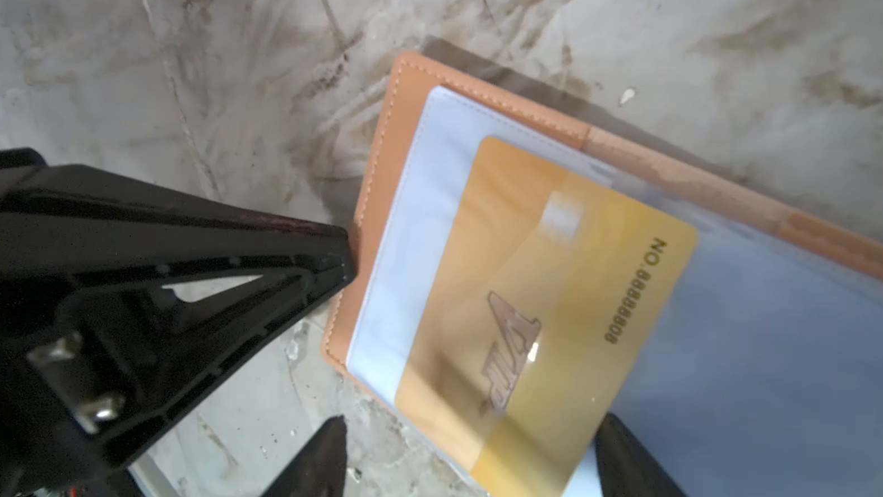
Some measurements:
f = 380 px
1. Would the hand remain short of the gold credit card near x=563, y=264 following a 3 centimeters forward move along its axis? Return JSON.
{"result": false}
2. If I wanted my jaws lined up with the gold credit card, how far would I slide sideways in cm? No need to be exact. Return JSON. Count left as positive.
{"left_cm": -2}
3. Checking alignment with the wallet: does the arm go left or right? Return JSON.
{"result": "right"}
